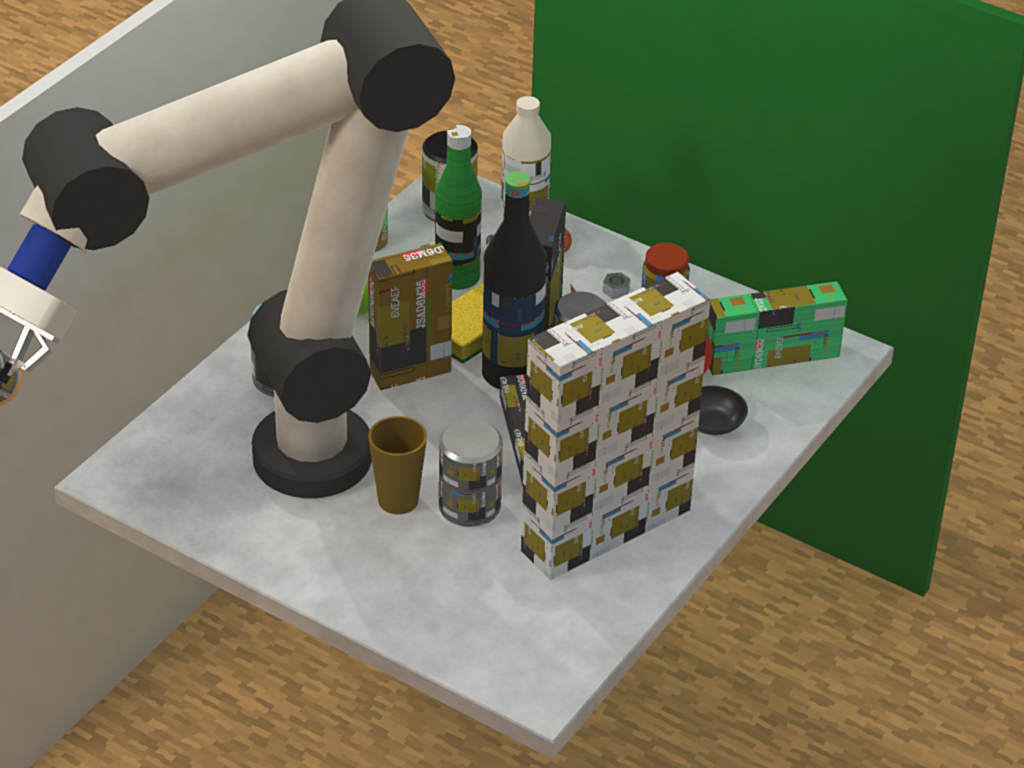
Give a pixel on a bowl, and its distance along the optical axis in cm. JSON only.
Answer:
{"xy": [721, 410], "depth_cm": 321.2}

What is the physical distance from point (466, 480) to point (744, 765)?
2.860 feet

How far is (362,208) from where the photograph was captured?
9.398 ft

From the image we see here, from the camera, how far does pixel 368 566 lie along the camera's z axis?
299.9cm

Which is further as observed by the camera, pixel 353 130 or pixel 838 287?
pixel 838 287

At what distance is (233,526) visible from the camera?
3044mm

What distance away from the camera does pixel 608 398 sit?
285.8 cm

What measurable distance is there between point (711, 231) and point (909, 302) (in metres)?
0.317

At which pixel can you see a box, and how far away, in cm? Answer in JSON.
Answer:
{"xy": [612, 423], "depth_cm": 288.9}

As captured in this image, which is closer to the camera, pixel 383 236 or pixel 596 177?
pixel 383 236

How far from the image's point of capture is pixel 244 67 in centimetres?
340.6

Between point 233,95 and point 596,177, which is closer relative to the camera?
point 233,95

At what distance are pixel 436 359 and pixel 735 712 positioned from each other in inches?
32.24

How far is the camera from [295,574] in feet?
9.798

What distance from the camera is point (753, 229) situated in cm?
369.6

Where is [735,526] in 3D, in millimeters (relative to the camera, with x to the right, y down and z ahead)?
(264, 168, 3063)

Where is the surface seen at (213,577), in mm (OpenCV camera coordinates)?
(-346, 224, 3002)

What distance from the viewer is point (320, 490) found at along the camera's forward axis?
3.070 metres

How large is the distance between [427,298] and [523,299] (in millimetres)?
120
